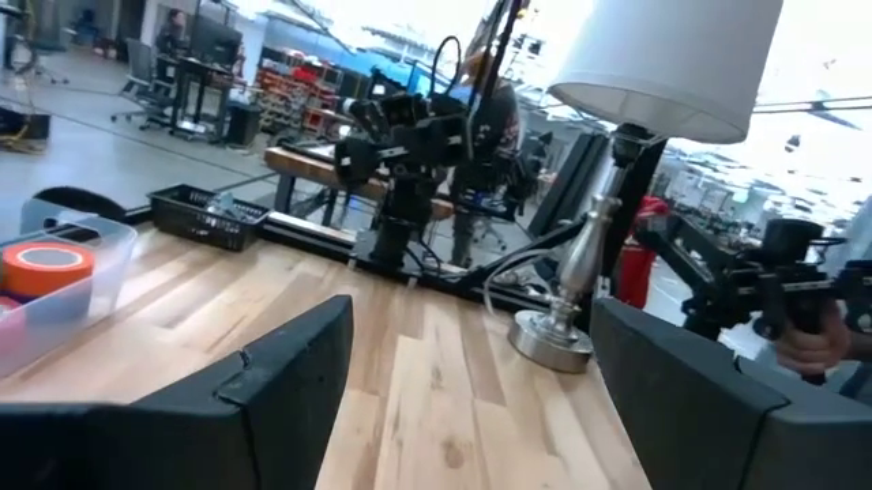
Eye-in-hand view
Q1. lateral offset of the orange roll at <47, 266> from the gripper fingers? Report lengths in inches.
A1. left: 13.9 in

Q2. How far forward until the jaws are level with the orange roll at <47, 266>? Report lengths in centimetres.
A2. 25.4 cm

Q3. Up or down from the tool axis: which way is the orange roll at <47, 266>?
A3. down

